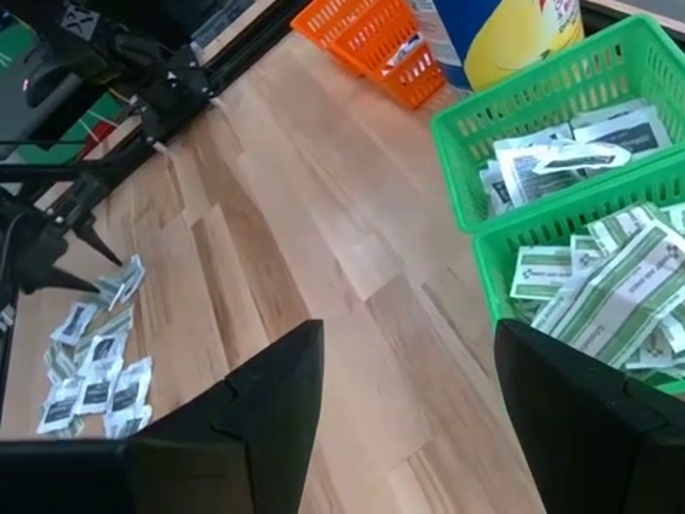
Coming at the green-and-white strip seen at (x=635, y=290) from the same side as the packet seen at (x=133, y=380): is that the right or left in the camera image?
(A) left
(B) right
A
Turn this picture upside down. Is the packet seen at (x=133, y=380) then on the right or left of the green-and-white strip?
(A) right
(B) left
A
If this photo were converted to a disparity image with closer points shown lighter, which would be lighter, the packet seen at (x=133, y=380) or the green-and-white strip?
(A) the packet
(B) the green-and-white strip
B
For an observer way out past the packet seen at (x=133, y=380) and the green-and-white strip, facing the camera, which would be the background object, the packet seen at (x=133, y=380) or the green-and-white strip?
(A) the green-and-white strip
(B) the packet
A
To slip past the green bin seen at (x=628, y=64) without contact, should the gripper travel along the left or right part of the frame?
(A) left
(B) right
A
